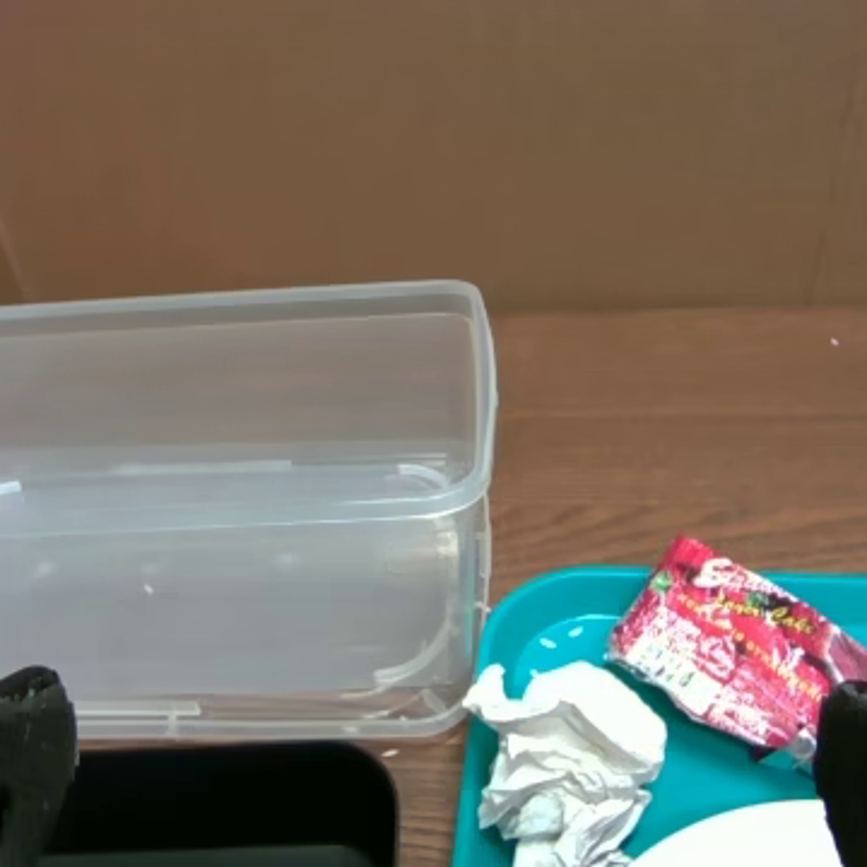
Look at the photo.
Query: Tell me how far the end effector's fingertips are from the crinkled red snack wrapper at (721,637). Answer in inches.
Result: 8.9 in
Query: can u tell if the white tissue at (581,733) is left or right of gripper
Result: Right
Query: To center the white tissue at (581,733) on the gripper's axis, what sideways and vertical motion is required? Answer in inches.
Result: Right by 1.7 in and down by 4.7 in
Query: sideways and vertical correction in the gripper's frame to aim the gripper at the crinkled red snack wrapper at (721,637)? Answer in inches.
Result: Right by 4.0 in and down by 4.9 in
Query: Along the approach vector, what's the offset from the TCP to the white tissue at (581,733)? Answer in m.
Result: 0.109 m
